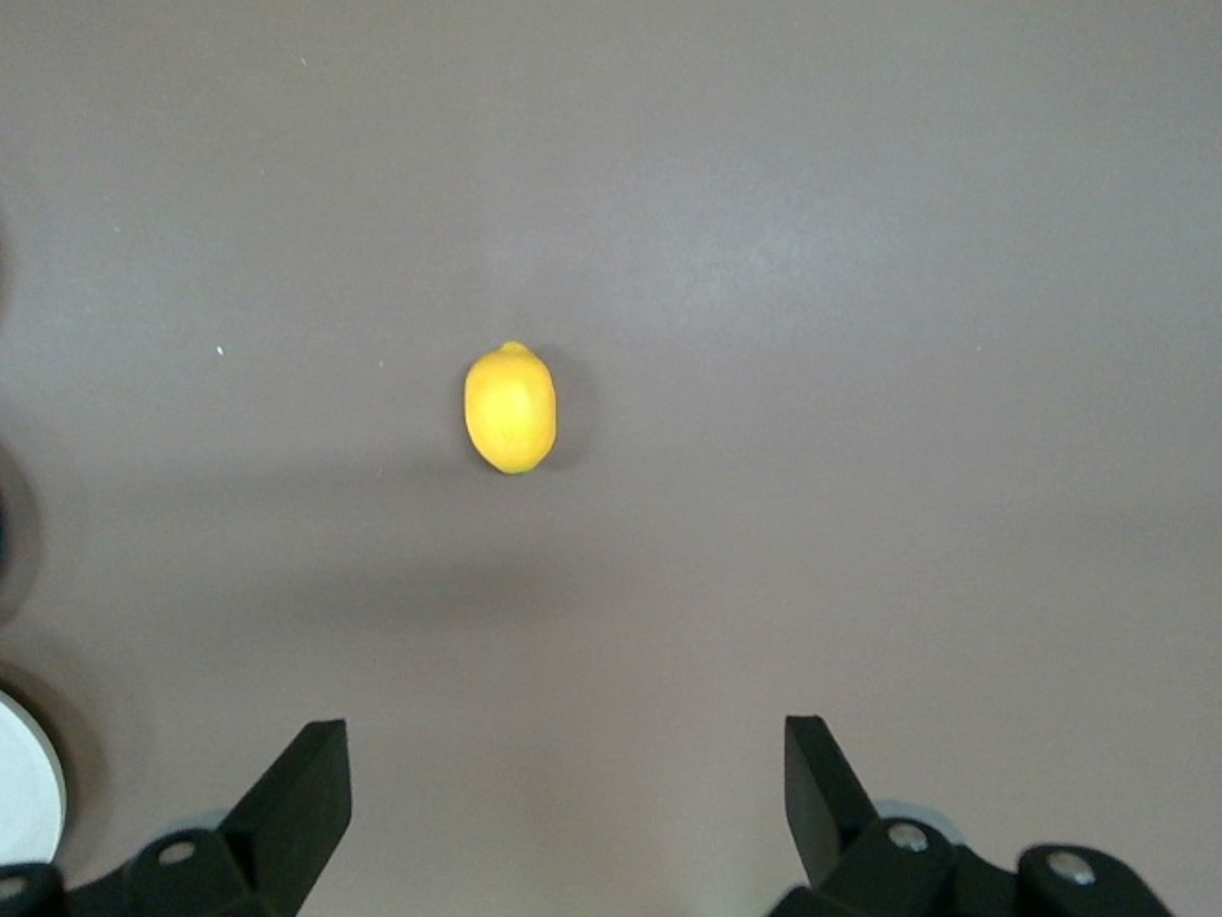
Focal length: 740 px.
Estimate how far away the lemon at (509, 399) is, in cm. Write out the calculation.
True size ≈ 9.0 cm
Opposite edges: (506, 343), (513, 472)
Size in the image = √((513 - 506)² + (472 - 343)²) = 129 px
Depth = focal length × true size / size in the image = 740 × 9.0 / 129 = 51.6 cm
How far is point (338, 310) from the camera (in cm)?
54.0
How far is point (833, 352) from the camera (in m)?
0.551
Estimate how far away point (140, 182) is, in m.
0.522
